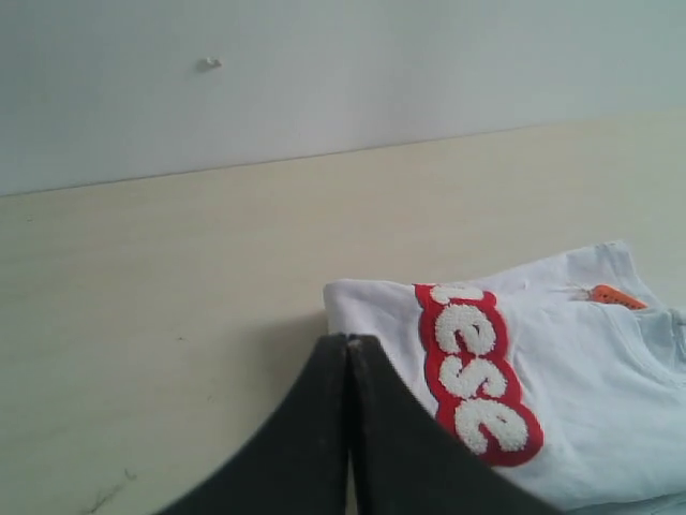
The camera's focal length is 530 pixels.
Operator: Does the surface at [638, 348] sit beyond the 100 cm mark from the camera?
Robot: No
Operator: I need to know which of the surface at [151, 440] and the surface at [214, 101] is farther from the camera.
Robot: The surface at [214, 101]
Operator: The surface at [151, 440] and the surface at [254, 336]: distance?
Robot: 11.4 cm
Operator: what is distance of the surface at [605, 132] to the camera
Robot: 75.9 cm
